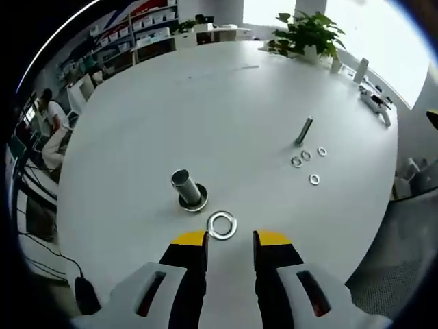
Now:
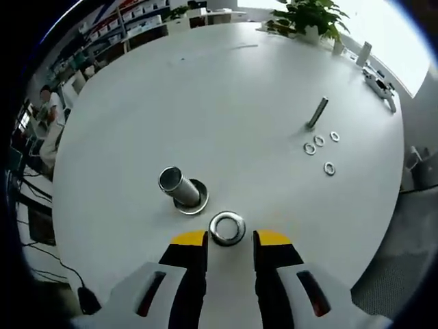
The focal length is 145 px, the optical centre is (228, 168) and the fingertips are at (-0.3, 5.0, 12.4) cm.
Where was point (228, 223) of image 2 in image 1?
[223, 221]
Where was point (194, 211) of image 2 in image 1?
[195, 209]
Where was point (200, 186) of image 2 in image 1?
[201, 189]
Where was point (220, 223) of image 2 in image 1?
[216, 221]
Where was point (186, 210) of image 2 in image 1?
[188, 208]
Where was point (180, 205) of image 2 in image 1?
[184, 203]
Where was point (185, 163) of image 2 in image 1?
[189, 167]
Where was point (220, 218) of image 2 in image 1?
[216, 216]
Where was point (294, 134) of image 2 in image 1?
[284, 149]
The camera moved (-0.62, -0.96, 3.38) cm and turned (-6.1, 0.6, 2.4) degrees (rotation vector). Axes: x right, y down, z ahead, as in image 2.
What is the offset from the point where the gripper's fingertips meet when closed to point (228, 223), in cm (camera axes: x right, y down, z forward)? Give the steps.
In image 1: (223, 221)
Lens distortion: small
Corrected for the turn = (223, 221) rotated by (6.1, -0.6, -2.4) degrees = (224, 204)
Parallax in y = 204 − 223 = -19 px
Pixels from centre = 204 − 168 = 36 px
Depth = (focal length × move down − pixels from centre × move ahead) ÷ parallax = (145 × (-0.96) − 36 × 3.38) ÷ (-19) = (-139.2 − 121.68) ÷ (-19) = -260.88 ÷ (-19) = 13.7 cm
Right of the camera ≈ 0.0 cm
Down from the camera ≈ 5.4 cm
From the fingertips = (right, down, depth) − fingertips = (0.0, 5.4, 13.7) − (-0.3, 5.0, 12.4) = (0.3, 0.4, 1.3) cm
Would the fingertips close on that exact spot? maybe
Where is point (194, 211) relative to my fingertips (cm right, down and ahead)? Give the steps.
In image 1: (195, 209)
Lens distortion: small
Corrected for the turn = (195, 209) rotated by (6.1, -0.6, -2.4) degrees = (196, 194)
Parallax in y = 194 − 211 = -17 px
Pixels from centre = 194 − 168 = 26 px
Depth = (focal length × move down − pixels from centre × move ahead) ÷ parallax = (145 × (-0.96) − 26 × 3.38) ÷ (-17) = (-139.2 − 87.88) ÷ (-17) = -227.08 ÷ (-17) = 13.4 cm
Right of the camera ≈ -3.4 cm
Down from the camera ≈ 4.2 cm
From the fingertips = (right, down, depth) − fingertips = (-3.4, 4.2, 13.4) − (-0.3, 5.0, 12.4) = (-3.1, -0.8, 1.0) cm
Would the fingertips close on that exact spot? maybe
